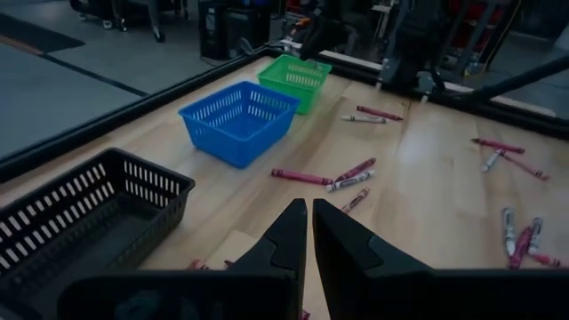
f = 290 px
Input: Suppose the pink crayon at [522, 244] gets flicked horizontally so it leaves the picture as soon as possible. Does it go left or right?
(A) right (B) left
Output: (A) right
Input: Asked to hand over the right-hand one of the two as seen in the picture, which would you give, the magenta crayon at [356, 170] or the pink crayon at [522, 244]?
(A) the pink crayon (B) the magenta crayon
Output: (A) the pink crayon
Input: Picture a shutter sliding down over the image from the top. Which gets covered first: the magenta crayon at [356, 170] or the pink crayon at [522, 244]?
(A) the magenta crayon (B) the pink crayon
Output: (A) the magenta crayon
